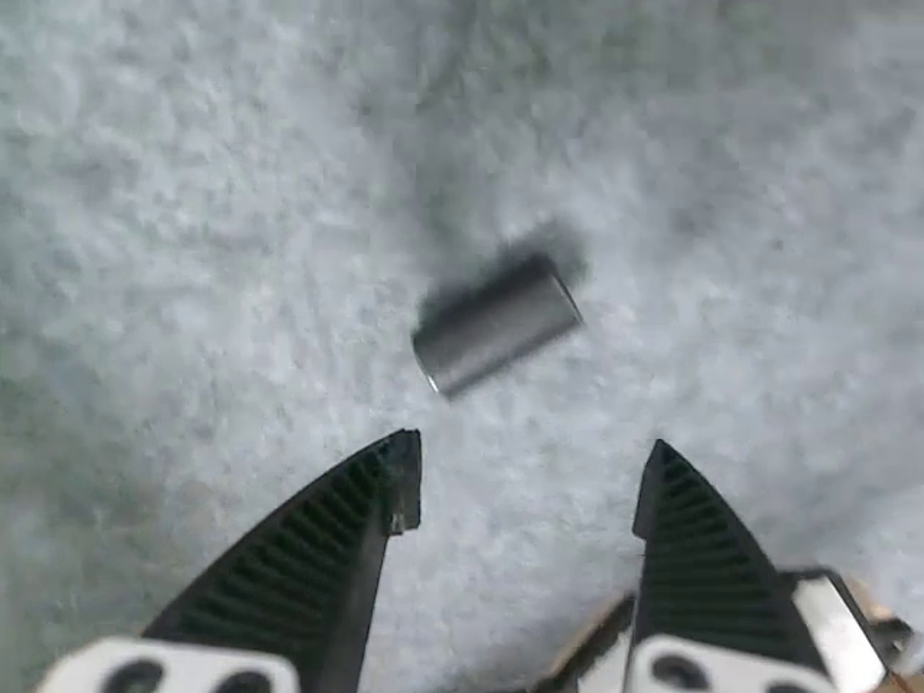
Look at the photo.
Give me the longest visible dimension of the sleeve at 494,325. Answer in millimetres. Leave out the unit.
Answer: 35
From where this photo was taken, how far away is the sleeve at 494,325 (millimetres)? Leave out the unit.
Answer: 134
